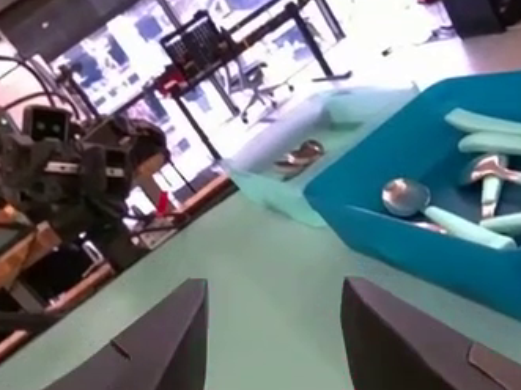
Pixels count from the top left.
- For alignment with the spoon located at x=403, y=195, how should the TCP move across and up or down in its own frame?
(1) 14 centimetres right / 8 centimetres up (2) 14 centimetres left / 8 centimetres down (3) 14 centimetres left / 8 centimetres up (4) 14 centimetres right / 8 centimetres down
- (4)
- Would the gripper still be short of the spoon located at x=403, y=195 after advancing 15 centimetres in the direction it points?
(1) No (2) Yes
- (2)
